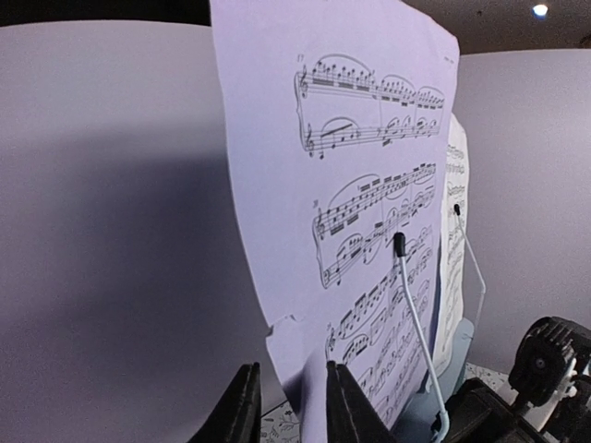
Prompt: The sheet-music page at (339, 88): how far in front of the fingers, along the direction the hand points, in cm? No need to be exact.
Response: 5

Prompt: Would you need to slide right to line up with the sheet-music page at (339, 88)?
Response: yes

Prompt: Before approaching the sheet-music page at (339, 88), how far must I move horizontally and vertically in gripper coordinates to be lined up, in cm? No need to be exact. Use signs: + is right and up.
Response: 2, 8

